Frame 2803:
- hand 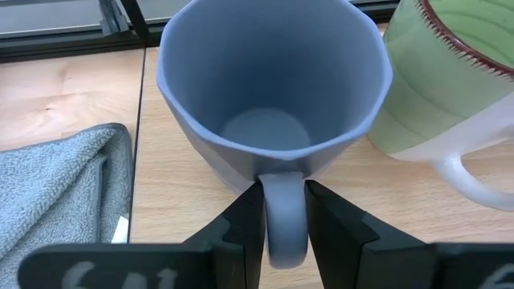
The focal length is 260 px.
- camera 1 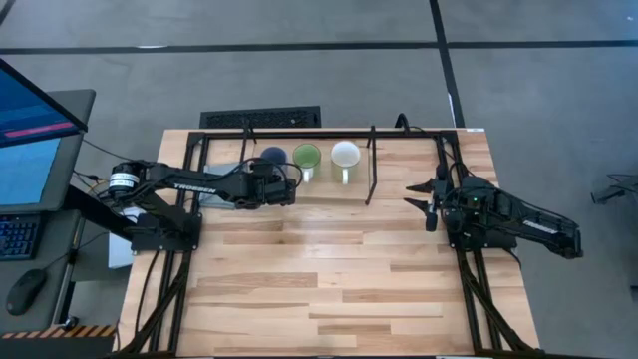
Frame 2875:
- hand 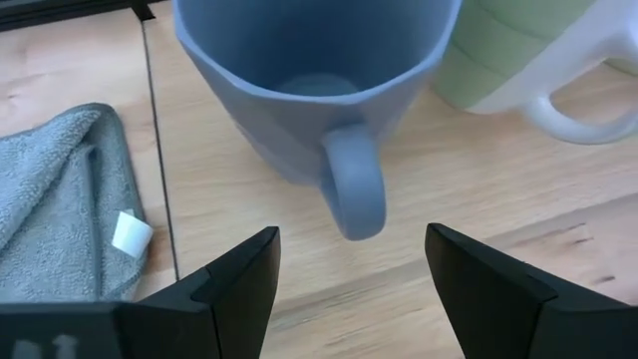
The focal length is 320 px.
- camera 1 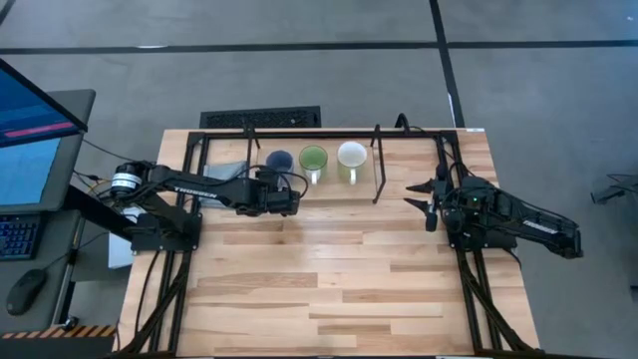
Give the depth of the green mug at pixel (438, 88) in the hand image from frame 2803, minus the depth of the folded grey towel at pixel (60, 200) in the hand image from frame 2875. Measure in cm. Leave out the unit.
-9.4
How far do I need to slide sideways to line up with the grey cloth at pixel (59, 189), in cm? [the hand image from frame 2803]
15.9 left
